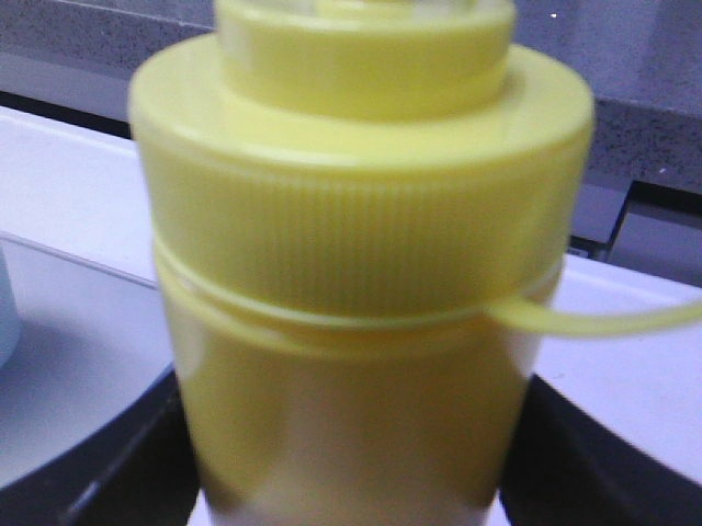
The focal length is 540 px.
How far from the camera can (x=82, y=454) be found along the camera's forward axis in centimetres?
7.1

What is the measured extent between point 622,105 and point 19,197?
1.183 ft

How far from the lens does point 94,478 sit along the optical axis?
67 millimetres

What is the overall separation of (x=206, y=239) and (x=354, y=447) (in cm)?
3.1

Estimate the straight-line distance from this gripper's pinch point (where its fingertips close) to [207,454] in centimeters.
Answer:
4.6

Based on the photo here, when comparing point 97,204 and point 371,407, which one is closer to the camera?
point 371,407

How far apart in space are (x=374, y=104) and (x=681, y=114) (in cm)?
25.7

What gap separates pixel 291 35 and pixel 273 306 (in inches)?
1.19

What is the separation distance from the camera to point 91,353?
19.9 cm

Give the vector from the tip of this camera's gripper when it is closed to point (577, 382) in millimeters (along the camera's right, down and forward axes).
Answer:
(100, 28, 128)

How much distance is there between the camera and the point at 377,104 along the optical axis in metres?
0.061

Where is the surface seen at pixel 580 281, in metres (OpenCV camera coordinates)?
(0.131, 0.017, 0.305)

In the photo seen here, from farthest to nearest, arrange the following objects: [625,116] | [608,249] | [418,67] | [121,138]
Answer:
[121,138]
[608,249]
[625,116]
[418,67]

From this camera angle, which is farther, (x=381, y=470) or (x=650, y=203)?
(x=650, y=203)

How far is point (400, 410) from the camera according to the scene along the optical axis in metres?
0.065

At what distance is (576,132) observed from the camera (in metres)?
0.067

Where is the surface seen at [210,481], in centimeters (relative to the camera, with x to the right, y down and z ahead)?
(-1.9, 3.2, 7.5)

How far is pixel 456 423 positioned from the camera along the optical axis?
7.0 centimetres

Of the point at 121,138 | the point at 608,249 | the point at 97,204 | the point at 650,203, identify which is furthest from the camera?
the point at 121,138

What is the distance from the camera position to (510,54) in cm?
8.4

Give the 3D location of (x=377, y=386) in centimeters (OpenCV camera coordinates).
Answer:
(0.3, 1.6, 6.2)

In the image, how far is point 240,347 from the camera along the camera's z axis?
62mm

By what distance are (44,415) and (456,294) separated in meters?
0.170

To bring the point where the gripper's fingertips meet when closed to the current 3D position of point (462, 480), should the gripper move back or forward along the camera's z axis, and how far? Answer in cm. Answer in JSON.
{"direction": "back", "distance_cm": 4.3}

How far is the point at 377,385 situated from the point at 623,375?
229mm

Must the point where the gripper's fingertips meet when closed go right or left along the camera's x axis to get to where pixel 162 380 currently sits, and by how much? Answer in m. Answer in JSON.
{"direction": "left", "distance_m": 0.033}

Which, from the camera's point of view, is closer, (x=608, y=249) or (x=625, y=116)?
(x=625, y=116)
